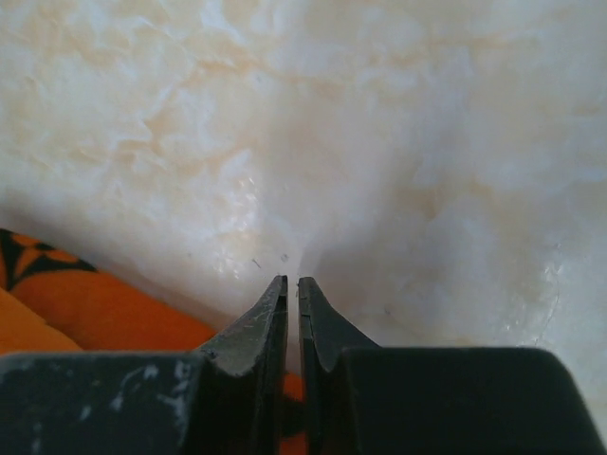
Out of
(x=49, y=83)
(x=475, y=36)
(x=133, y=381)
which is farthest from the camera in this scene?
(x=49, y=83)

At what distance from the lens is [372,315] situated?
152mm

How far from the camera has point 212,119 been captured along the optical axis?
16.6 cm

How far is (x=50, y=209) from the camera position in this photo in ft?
0.71

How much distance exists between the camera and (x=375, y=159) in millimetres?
142

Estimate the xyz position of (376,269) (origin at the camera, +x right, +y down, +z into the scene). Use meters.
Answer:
(0.029, 0.016, 0.148)

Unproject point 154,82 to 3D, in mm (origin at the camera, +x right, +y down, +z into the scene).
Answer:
(-71, -70, 175)

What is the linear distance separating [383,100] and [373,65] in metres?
0.01

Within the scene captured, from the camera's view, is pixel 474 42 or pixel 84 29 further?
pixel 84 29

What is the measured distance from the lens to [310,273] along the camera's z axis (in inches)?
6.27

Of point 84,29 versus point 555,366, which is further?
point 84,29

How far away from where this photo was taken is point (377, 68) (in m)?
0.14

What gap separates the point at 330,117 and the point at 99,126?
0.13 meters

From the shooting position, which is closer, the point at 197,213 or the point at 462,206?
the point at 462,206

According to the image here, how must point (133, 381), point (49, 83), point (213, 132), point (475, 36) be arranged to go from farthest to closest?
point (49, 83)
point (213, 132)
point (475, 36)
point (133, 381)

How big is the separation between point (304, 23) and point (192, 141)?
0.07 meters

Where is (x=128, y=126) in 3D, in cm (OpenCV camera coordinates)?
(-8.8, -5.2, 18.5)

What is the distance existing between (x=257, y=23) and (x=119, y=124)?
88mm

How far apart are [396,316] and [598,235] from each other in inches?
2.88

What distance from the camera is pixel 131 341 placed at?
169 millimetres

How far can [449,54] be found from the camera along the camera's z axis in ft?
0.42

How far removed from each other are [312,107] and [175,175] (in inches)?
2.95

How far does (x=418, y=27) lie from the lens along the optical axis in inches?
5.12
